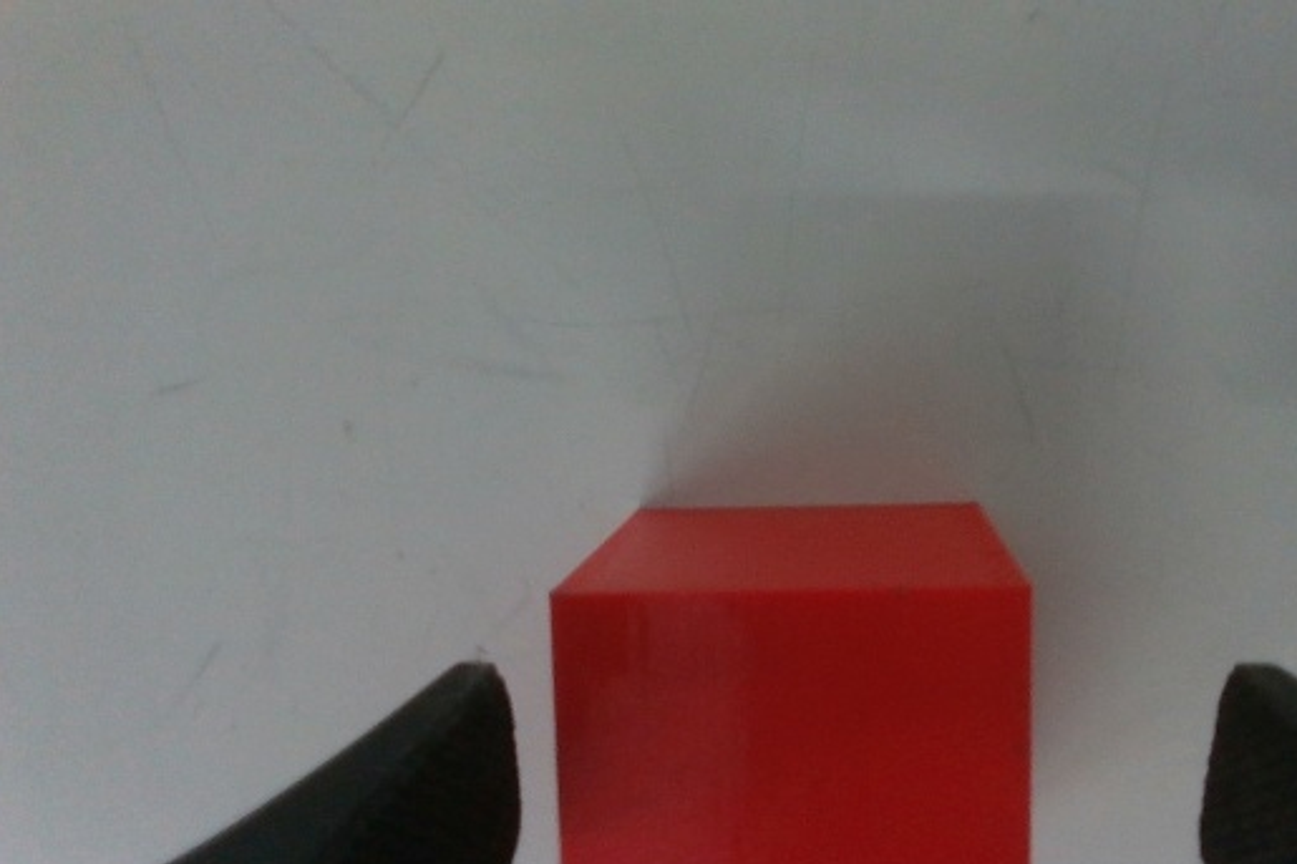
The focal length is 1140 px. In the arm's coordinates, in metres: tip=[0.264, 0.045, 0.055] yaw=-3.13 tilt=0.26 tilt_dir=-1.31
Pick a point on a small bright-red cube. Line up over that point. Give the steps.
Small bright-red cube: pixel (792, 701)
Going straight down, the gripper lands at: (862, 754)
Error right in the picture ≈ -0.007 m
Error up in the picture ≈ 0.006 m
Picture right, in the arm's axes = (cos(yaw), sin(yaw)) = (cos(-3.13), sin(-3.13)) = (-1.000, -0.012)
Picture up, in the arm's axes = (-sin(yaw), cos(yaw)) = (0.012, -1.000)
Move = error right × picture right + error up × picture up = -0.007 × (-1.000, -0.012) + 0.006 × (0.012, -1.000) = (0.007, -0.006) m
Target = tip + move = (0.264, 0.045) + (0.007, -0.006) = (0.271, 0.039) m
Length of the move = √(0.007² + (-0.006)²) = 0.009 m
Already lined up (within 0.02 m)? 0.009 < 0.02, so yes
